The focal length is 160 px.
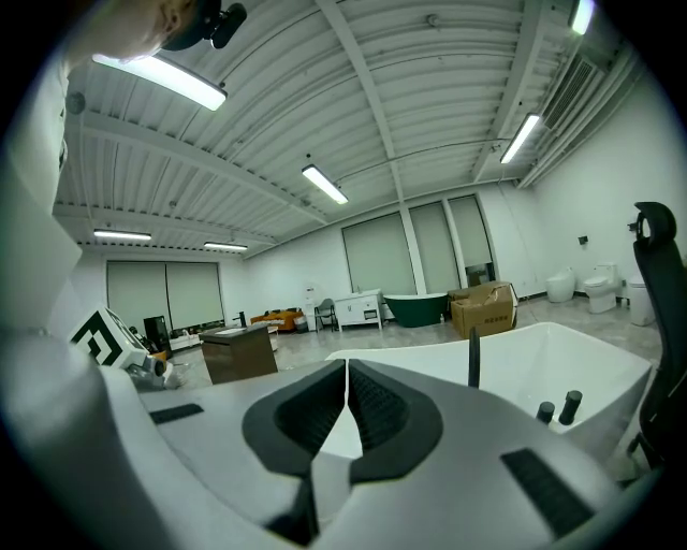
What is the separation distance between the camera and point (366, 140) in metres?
1.83

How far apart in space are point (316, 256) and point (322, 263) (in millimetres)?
302

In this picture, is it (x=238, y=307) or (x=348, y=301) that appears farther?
(x=238, y=307)

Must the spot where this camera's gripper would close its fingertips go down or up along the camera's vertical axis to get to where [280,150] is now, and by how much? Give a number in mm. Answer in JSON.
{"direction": "up", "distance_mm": 1749}

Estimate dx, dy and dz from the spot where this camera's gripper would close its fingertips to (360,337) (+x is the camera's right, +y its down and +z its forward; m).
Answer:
(0.290, 1.110, 2.956)

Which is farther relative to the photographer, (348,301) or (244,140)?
(348,301)

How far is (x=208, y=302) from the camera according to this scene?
4.25 meters

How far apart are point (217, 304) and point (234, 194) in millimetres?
3895

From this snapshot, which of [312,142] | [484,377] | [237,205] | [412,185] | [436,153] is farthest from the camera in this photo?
[412,185]

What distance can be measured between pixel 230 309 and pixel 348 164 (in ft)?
17.72

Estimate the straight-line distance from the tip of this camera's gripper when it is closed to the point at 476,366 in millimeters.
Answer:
332

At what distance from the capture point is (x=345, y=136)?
68.37 inches

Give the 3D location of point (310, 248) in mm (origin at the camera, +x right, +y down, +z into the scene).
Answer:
(-998, -850, 4533)

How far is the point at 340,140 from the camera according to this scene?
178.2cm

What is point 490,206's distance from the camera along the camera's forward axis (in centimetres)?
278.6

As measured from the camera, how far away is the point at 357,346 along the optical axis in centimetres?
266.7

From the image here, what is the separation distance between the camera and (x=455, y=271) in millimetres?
3260

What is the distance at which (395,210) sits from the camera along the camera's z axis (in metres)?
3.71

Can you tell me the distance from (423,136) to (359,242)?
2.73 metres

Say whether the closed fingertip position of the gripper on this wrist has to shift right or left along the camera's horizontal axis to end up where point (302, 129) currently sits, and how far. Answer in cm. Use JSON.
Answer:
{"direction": "left", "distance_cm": 51.1}

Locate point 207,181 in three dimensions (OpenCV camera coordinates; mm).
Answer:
(-2080, -1470, 1786)

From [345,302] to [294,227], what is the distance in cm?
252.2

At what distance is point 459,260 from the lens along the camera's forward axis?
10.301 feet

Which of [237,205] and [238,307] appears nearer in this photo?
[237,205]

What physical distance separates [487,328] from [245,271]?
22.209 feet

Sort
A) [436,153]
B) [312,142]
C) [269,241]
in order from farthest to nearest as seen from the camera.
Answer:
1. [269,241]
2. [436,153]
3. [312,142]

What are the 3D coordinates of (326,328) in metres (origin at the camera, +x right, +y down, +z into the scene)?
(-0.498, 1.318, 4.178)
